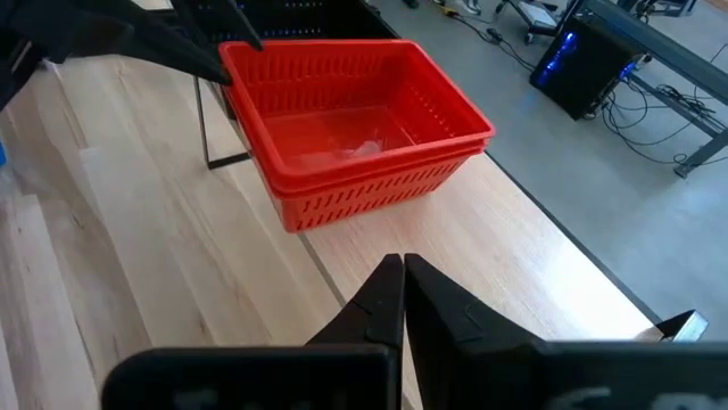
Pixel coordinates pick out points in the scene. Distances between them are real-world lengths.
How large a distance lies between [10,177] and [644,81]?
3.208m

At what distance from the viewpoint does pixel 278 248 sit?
1.303ft

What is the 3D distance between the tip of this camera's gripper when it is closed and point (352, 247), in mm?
140

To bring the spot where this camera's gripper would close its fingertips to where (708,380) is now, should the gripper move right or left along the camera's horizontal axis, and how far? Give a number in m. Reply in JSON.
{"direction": "right", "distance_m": 0.022}

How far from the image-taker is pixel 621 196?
197.7cm

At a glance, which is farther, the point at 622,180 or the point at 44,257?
the point at 622,180

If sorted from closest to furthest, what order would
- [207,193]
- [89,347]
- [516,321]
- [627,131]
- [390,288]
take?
1. [390,288]
2. [516,321]
3. [89,347]
4. [207,193]
5. [627,131]

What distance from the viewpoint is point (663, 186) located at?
6.988 ft

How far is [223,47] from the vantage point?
238 mm

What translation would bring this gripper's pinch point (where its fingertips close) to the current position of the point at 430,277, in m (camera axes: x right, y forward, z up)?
(0.003, -0.022, 0.002)

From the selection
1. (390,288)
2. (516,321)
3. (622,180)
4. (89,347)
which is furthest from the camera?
(622,180)

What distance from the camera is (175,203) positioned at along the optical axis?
0.399 m

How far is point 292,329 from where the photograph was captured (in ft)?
1.146

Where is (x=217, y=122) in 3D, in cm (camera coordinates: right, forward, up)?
(-20.3, 48.6, 11.1)

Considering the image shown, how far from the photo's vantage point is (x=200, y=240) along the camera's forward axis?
1.246ft

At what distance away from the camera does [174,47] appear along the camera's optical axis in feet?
0.673

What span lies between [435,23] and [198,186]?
8.930ft

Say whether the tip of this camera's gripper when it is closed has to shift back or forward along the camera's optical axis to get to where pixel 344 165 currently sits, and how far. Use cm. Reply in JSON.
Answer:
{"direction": "forward", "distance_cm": 9.2}

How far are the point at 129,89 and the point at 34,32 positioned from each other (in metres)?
0.348

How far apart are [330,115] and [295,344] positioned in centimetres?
21.1

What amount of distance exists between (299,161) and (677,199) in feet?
8.335

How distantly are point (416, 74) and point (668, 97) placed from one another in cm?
288.0

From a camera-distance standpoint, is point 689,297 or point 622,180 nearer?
point 689,297

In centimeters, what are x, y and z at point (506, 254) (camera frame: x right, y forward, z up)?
(10.1, 27.6, -3.6)

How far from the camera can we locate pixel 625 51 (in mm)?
2038

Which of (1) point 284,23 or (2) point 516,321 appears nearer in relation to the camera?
(2) point 516,321

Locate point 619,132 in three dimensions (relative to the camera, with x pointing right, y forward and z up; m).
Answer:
(1.593, 2.347, 0.472)
